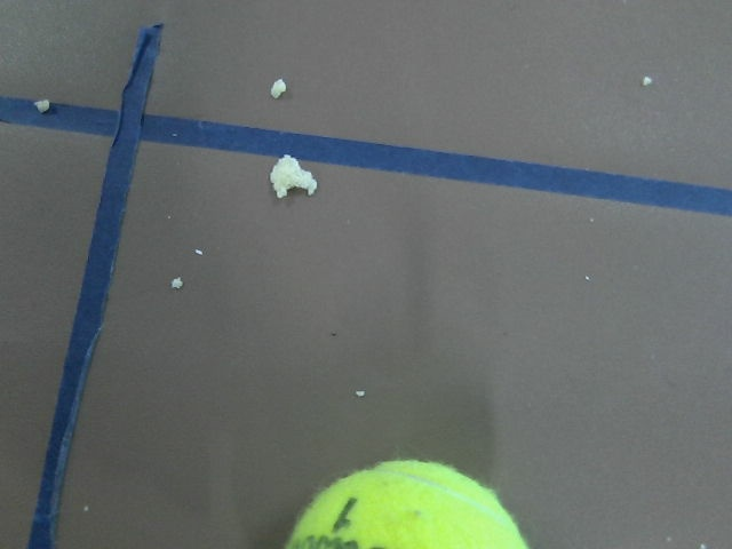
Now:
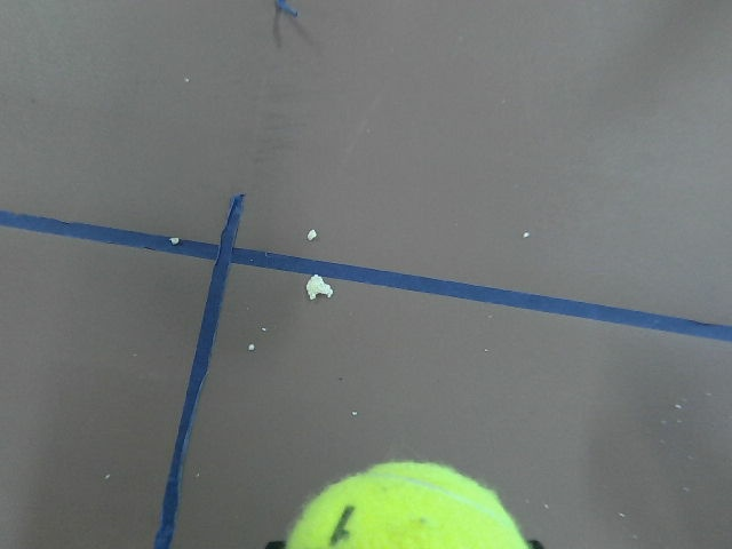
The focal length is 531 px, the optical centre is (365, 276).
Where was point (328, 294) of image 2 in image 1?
[310, 189]
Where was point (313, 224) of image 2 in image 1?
[281, 72]
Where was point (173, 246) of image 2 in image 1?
[40, 115]
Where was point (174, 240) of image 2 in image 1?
[42, 105]
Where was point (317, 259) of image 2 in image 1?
[288, 129]
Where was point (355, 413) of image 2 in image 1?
[361, 393]
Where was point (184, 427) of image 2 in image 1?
[62, 424]
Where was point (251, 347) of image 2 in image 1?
[176, 282]
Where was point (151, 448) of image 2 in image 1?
[5, 463]
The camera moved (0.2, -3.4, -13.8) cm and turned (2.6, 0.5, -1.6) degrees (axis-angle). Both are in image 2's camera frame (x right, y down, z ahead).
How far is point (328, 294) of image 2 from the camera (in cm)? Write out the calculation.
Match in image 1: (310, 189)
Lens distortion: small
With the camera's turn undone = (310, 189) rotated by (-2.6, -0.5, 1.6) degrees = (308, 212)
Parallax in y = 212 - 294 = -82 px
Pixels from centre = 212 - 276 = -64 px
Depth = (focal length * move down - pixels from centre * move ahead) / parallax = (531 * (-3.4) - (-64) * (-13.8)) / (-82) = (-1805.4 - 883.2) / (-82) = -2688.6 / (-82) = 32.8 cm
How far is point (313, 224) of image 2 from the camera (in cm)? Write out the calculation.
Match in image 1: (281, 72)
Lens distortion: small
With the camera's turn undone = (281, 72) rotated by (-2.6, -0.5, 1.6) degrees = (283, 97)
Parallax in y = 97 - 224 = -127 px
Pixels from centre = 97 - 276 = -179 px
Depth = (focal length * move down - pixels from centre * move ahead) / parallax = (531 * (-3.4) - (-179) * (-13.8)) / (-127) = (-1805.4 - 2470.2) / (-127) = -4275.6 / (-127) = 33.7 cm
